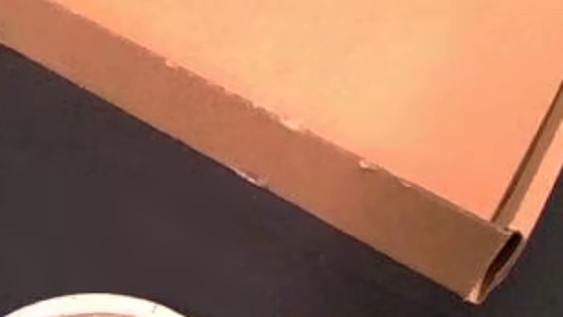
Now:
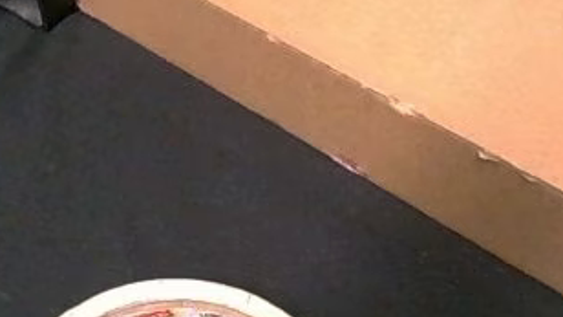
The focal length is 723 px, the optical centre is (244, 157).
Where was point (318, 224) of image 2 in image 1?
[223, 235]
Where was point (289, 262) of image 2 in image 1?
[195, 273]
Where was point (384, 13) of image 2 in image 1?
[286, 33]
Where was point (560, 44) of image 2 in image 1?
[448, 57]
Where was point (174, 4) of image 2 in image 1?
[80, 34]
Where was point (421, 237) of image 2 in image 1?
[318, 242]
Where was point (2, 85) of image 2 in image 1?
out of view
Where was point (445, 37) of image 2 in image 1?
[342, 54]
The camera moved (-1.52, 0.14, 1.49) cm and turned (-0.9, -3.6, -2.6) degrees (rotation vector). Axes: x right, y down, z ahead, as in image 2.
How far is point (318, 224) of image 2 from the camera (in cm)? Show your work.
Same point in image 1: (223, 235)
Lens distortion: small
Corrected for the turn = (223, 235) rotated by (0.9, 3.6, 2.6) degrees = (265, 224)
Parallax in x = 265 − 318 = -53 px
Pixels from centre = 265 − 244 = 21 px
Depth = (focal length × move right − pixels from centre × move ahead) / parallax = (723 × (-1.52) − 21 × 1.49) / (-53) = (-1098.96 − 31.29) / (-53) = -1130.25 / (-53) = 21.3 cm
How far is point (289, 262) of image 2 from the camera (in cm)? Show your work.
Same point in image 1: (195, 273)
Lens distortion: small
Corrected for the turn = (195, 273) rotated by (0.9, 3.6, 2.6) degrees = (236, 260)
Parallax in x = 236 − 289 = -53 px
Pixels from centre = 236 − 244 = -8 px
Depth = (focal length × move right − pixels from centre × move ahead) / parallax = (723 × (-1.52) − (-8) × 1.49) / (-53) = (-1098.96 − (-11.92)) / (-53) = -1087.04 / (-53) = 20.5 cm
